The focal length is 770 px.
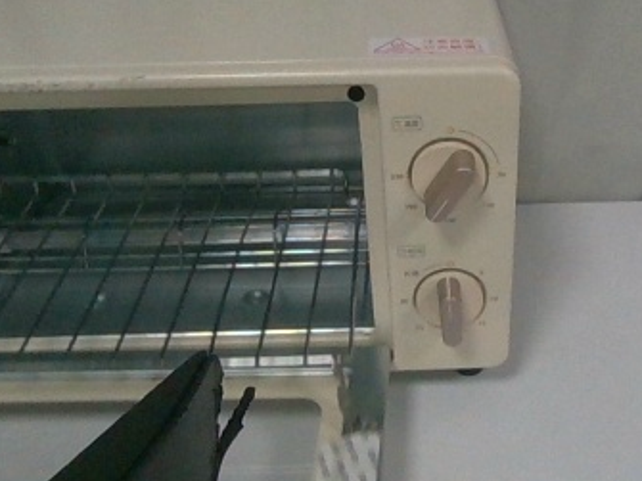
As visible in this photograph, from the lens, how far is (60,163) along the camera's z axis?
1.838ft

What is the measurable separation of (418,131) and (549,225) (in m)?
0.274

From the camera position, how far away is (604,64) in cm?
51.7

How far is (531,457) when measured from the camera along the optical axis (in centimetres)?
40.4

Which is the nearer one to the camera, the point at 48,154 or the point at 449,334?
the point at 449,334

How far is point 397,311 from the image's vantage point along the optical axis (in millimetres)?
402

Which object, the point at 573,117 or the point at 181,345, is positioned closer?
the point at 181,345

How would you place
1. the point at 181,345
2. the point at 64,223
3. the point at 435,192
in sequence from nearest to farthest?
1. the point at 435,192
2. the point at 181,345
3. the point at 64,223

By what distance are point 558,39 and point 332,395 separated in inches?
11.27

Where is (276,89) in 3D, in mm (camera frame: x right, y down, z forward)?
(-18, -66, 334)

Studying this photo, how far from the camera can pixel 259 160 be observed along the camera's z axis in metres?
0.545

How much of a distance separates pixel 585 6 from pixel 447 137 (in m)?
0.224

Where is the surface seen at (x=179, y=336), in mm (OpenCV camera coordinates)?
(-74, 50, 427)

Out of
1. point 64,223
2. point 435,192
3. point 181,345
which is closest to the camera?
point 435,192

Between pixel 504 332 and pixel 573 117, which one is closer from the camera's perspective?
pixel 504 332

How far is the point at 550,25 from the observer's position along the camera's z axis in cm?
50.1

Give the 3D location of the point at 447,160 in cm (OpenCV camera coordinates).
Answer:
(5.8, -3.7, 34.5)

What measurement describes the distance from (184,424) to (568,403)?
382 mm

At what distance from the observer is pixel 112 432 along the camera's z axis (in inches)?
3.46

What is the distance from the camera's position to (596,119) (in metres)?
0.547

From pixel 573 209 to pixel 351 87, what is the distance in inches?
12.71

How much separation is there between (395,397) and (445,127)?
0.181 meters

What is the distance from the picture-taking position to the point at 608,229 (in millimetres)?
565
